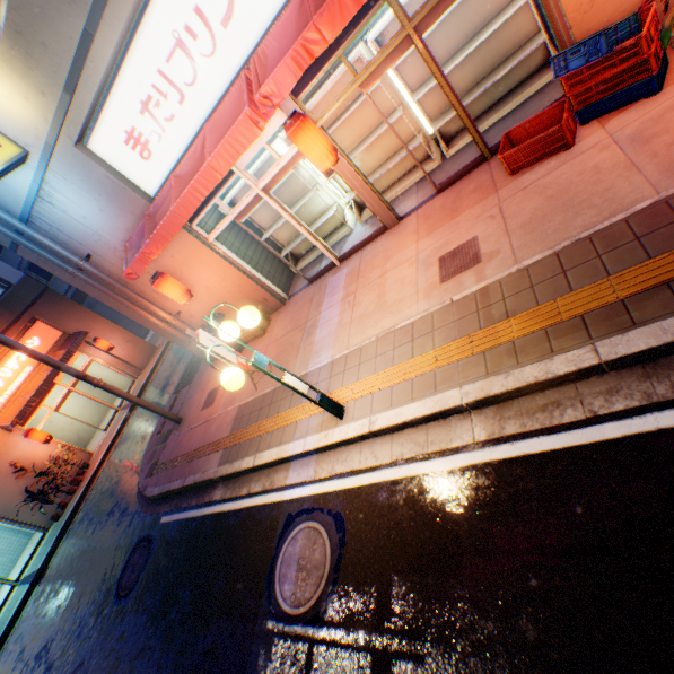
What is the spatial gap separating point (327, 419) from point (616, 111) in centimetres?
590

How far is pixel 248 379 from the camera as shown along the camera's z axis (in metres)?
8.82

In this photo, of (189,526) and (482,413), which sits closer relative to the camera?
(482,413)

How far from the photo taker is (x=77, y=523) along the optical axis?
13.6 m

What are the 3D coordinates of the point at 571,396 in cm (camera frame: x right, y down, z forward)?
(226, 58, 341)

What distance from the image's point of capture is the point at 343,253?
8568 mm

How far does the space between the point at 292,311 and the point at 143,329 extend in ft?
79.3

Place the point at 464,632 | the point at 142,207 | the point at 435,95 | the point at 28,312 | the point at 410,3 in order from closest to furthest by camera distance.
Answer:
the point at 464,632 < the point at 410,3 < the point at 435,95 < the point at 142,207 < the point at 28,312

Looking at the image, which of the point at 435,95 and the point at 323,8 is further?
the point at 435,95

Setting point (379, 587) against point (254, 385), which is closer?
point (379, 587)

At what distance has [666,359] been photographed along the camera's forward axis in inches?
119

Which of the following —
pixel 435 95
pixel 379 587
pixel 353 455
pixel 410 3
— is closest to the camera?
pixel 379 587

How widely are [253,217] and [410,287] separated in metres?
5.92

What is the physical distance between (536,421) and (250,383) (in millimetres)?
6544

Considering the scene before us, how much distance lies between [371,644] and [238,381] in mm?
2999

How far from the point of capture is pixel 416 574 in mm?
3560

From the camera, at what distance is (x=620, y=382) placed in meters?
3.18

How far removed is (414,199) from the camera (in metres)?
7.76

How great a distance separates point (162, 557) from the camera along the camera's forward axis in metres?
7.50

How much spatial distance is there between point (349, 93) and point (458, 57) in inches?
91.0

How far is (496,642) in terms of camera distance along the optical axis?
281cm

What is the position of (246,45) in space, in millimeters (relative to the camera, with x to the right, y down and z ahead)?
(-1422, -4603, 5820)

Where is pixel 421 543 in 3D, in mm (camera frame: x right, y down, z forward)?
(880, 2142, 3691)
